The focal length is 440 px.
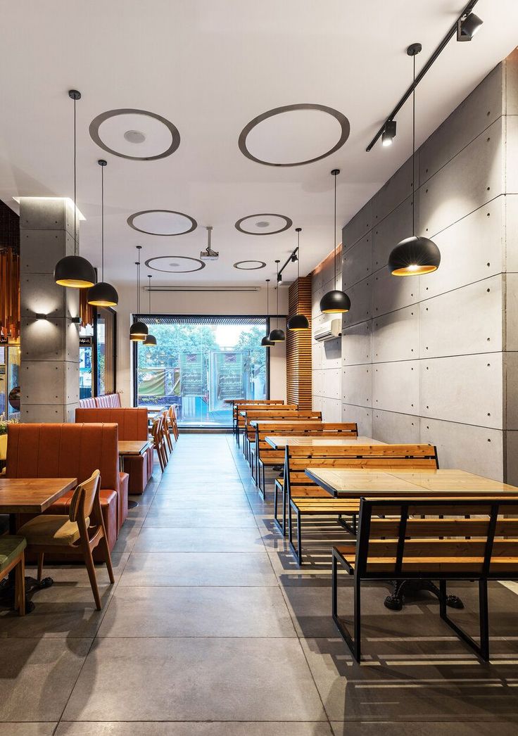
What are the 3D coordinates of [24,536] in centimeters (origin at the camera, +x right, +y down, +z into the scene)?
(-158, 114, 295)

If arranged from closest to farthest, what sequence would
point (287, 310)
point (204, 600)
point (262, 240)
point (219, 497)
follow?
point (204, 600) → point (219, 497) → point (262, 240) → point (287, 310)

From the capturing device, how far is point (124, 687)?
217 centimetres

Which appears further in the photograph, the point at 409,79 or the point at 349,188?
the point at 349,188

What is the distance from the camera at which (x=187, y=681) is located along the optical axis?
2213mm

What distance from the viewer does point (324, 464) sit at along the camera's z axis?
4.05m

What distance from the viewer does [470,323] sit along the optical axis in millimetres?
3836

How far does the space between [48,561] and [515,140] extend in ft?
16.8

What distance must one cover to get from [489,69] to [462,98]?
41 centimetres

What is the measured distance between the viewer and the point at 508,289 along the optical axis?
3416 millimetres

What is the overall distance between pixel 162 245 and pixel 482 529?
778 cm

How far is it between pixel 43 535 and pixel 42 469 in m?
1.17

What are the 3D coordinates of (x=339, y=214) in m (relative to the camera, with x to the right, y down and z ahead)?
(1.30, -2.46, 7.06)

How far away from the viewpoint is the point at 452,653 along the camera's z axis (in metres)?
2.45

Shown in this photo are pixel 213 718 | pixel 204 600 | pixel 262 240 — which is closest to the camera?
pixel 213 718

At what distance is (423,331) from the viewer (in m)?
4.73

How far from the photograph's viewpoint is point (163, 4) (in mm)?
2971

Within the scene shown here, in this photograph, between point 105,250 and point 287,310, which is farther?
point 287,310

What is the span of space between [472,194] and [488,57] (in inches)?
40.0

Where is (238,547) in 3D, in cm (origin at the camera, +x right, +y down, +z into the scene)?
(-19, 165, 404)

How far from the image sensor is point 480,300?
370 cm

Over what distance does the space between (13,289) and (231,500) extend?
4365 mm

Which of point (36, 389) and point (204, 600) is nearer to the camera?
point (204, 600)
